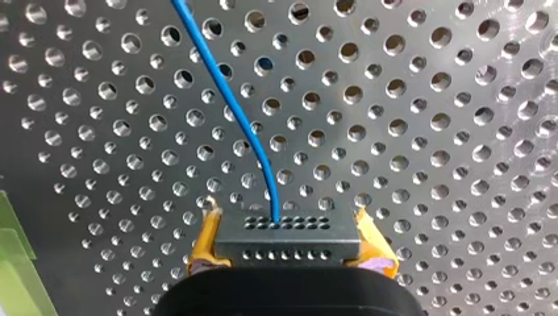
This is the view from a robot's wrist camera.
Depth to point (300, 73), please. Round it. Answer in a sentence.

The distance from the camera to point (300, 73) is 0.19 metres.

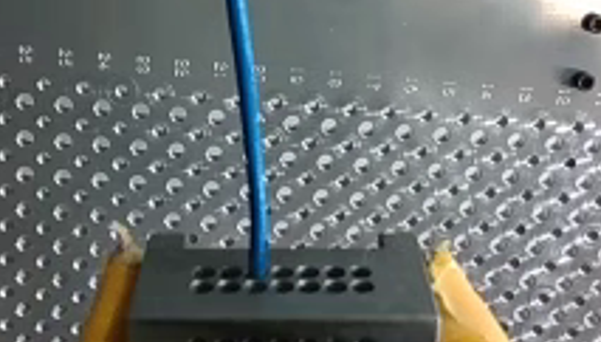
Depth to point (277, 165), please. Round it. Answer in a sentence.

The distance from the camera to point (277, 165) is 0.45 metres.

